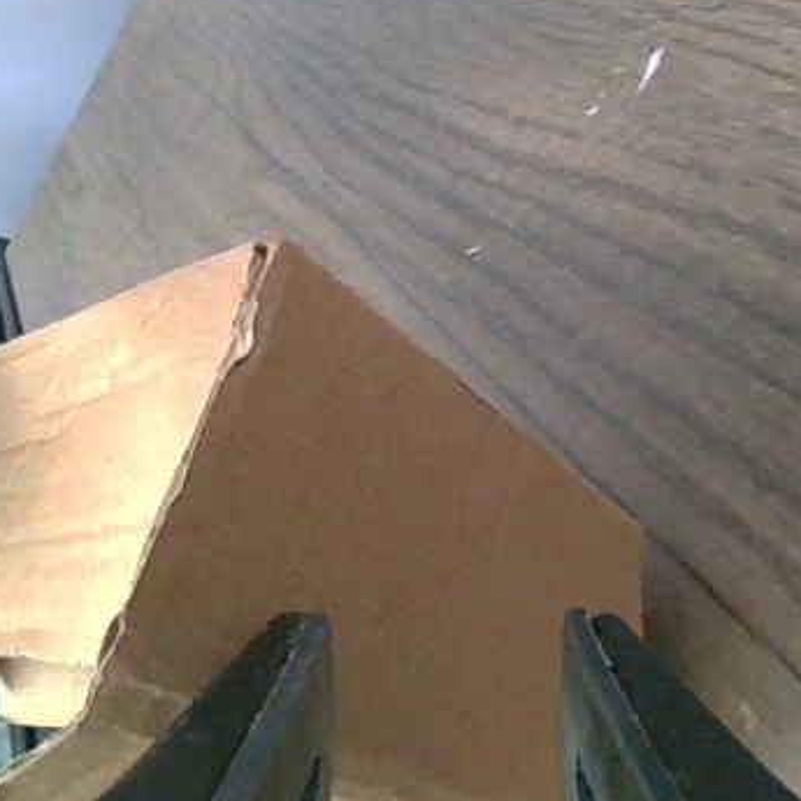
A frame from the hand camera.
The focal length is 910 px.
<question>Are the gripper and the paper box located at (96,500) aligned to within 2 cm? Write 1 for yes and 0 for no.</question>
<answer>0</answer>
<question>Report the distance the paper box lies ahead of the fingertips along the gripper's heading. Measure in cm.</question>
<answer>2.3</answer>
